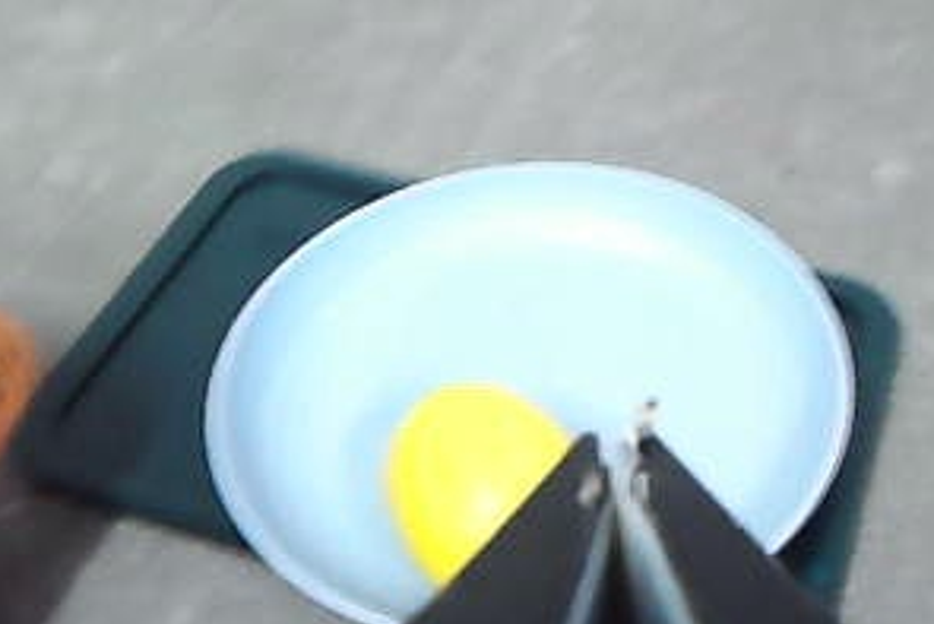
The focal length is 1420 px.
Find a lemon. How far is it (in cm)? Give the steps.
Pixel: (470, 454)
Edge pixels: (399, 532), (519, 397)
Size in pixels = √((519 − 399)² + (532 − 397)²) = 181 px
True size ≈ 5.0 cm
Distance from the camera = focal length × true size ÷ size in pixels = 1420 × 5.0 ÷ 181 = 39.2 cm
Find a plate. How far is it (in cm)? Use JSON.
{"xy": [587, 286], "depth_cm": 50.6}
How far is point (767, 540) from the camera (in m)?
0.417
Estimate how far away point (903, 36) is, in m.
0.636
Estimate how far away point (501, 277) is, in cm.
50.6
